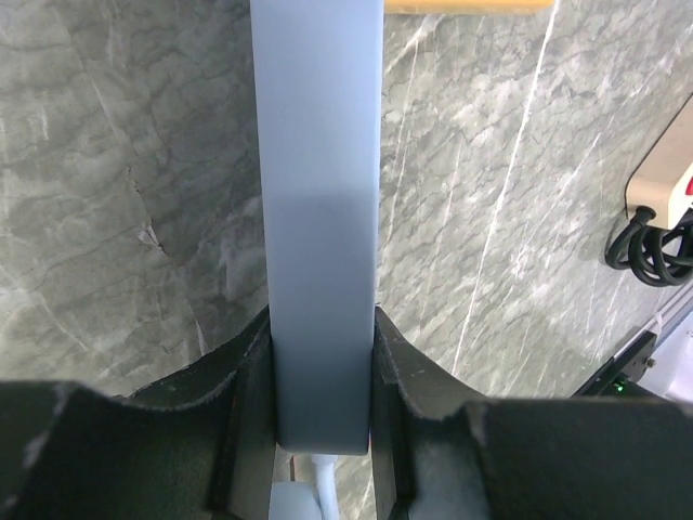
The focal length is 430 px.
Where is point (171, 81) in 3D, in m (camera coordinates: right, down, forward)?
(-0.046, -0.048, 0.112)

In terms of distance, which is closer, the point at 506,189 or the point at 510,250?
the point at 506,189

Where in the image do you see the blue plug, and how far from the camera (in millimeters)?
(319, 217), 97 millimeters

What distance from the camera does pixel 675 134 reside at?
30.2cm

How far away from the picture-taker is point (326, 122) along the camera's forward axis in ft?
0.295

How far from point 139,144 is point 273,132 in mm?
46

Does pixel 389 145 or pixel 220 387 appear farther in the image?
pixel 389 145

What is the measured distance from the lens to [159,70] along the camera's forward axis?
4.29 inches

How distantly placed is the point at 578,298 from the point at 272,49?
0.322 meters

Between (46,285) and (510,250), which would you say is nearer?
(46,285)

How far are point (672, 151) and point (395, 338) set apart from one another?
305mm

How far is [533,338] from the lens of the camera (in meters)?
0.306

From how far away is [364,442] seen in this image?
119 millimetres

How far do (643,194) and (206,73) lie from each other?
0.311 meters

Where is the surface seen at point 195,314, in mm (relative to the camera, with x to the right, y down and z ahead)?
(-50, 17, 141)

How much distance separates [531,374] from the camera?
12.96 inches

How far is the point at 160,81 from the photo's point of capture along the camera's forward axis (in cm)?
11.0

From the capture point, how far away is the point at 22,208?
0.337 ft
